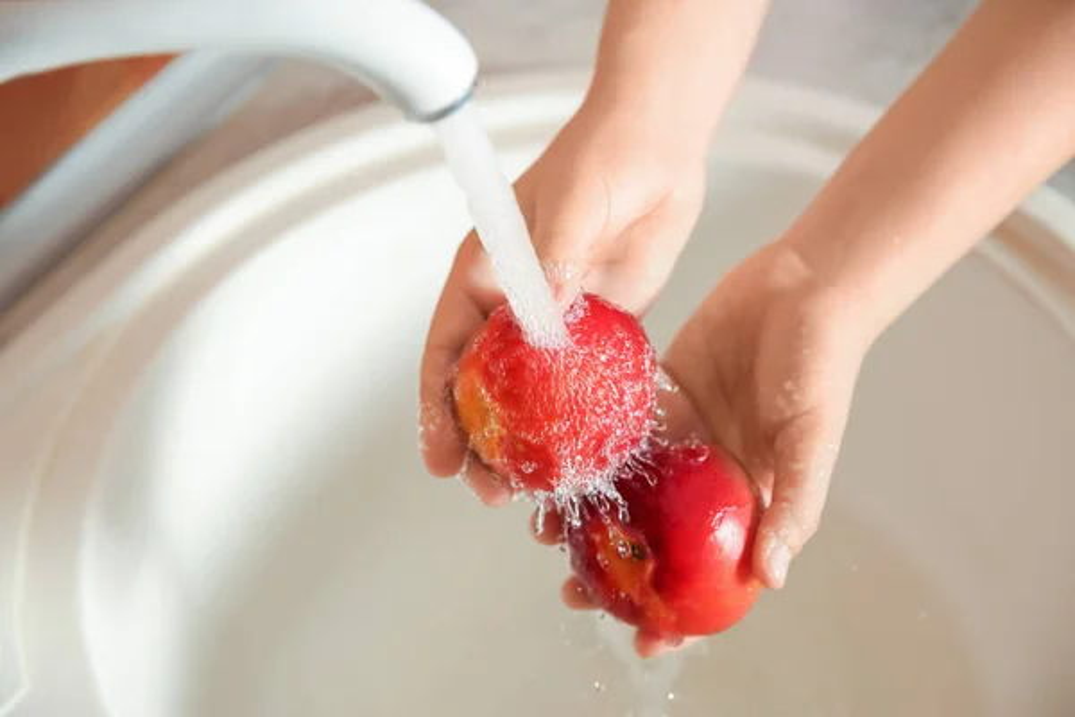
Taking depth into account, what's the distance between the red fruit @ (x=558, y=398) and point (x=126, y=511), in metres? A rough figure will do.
Approximately 0.18m.
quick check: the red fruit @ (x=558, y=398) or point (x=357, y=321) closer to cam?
Looks like the red fruit @ (x=558, y=398).
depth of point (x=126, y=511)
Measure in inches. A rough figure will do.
Estimated at 22in.
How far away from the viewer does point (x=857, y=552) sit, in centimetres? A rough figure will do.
I'd say 69cm.
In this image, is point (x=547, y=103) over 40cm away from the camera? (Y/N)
Y
